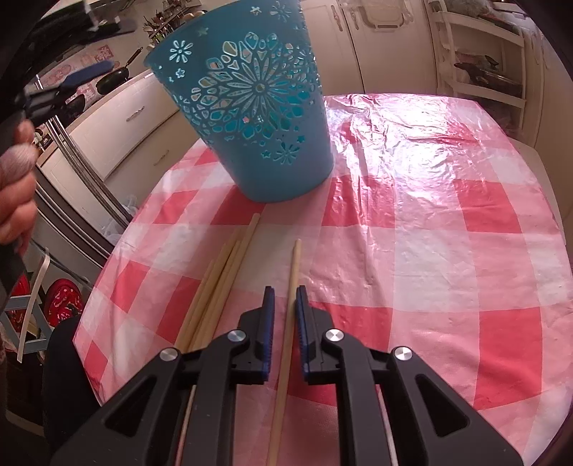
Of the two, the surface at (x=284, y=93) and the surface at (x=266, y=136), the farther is the surface at (x=266, y=136).
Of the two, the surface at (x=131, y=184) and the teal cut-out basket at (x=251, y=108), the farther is the surface at (x=131, y=184).
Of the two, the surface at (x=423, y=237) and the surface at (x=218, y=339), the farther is the surface at (x=423, y=237).
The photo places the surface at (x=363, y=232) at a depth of 143 millimetres.
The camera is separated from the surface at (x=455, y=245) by 111 millimetres.
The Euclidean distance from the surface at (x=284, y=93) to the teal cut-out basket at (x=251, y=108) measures 23 millimetres.
